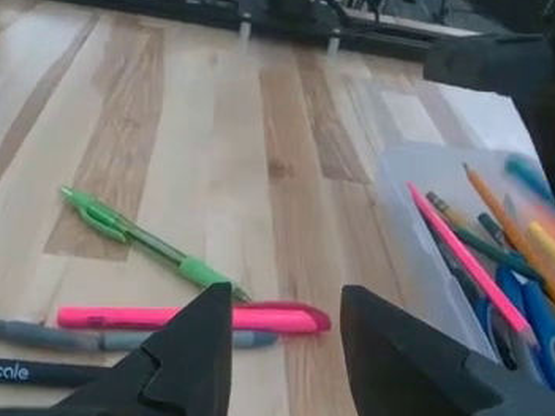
[request] please estimate depth for the spot at (x=283, y=59)
In cm, please. Number only.
[reply] 57.2
[request] Depth reading at the spot at (x=544, y=124) in cm? Number only.
[reply] 28.7
[request] Which has more distance from the camera: the spot at (x=49, y=372) or the spot at (x=263, y=92)?
[reply] spot at (x=263, y=92)
[request] Out of the spot at (x=498, y=231) and the spot at (x=391, y=348), which one is the farther away?
[reply] spot at (x=498, y=231)
[request] Tell me the distance from the viewpoint to the spot at (x=302, y=5). In cm, please. Number only.
[reply] 61.1
[request] Estimate how far the spot at (x=263, y=92) lies from the spot at (x=498, y=231) in the physical scene. In cm, please. Number only.
[reply] 24.4
